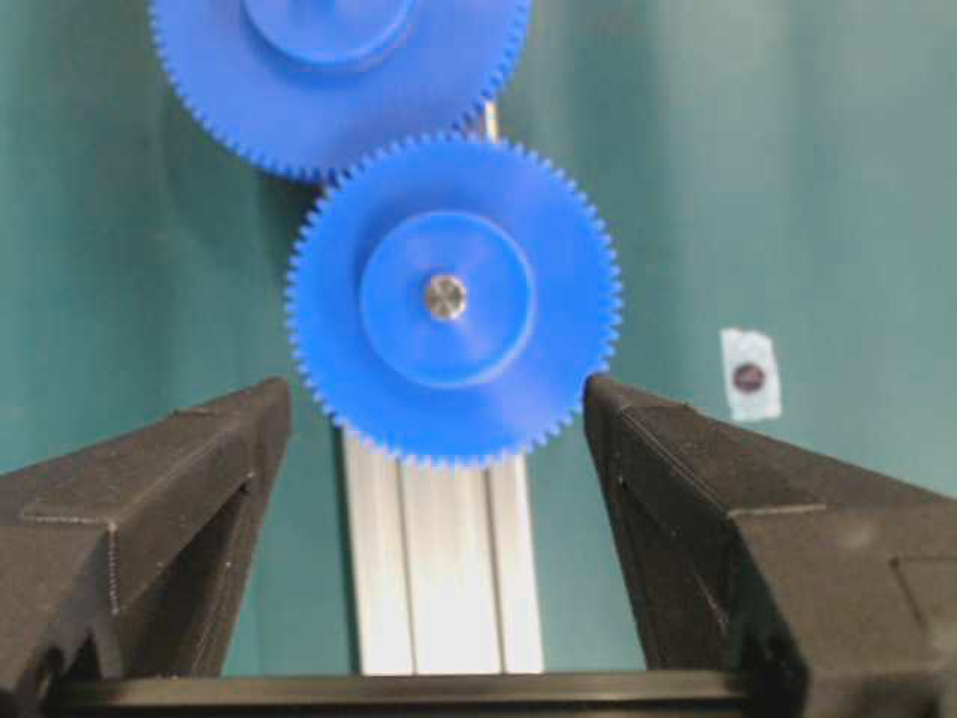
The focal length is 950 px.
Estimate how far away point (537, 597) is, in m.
0.355
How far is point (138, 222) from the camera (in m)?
0.378
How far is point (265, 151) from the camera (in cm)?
31.8
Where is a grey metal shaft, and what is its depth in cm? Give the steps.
Position in the image: (444, 293)
Opposite edges: (445, 275), (445, 319)
Size in the image = 319 - 275 = 44 px
Physical size ~ 1.3 cm
Depth = focal length * physical size / size in the image = 950 * 1.3 / 44 = 28.1 cm
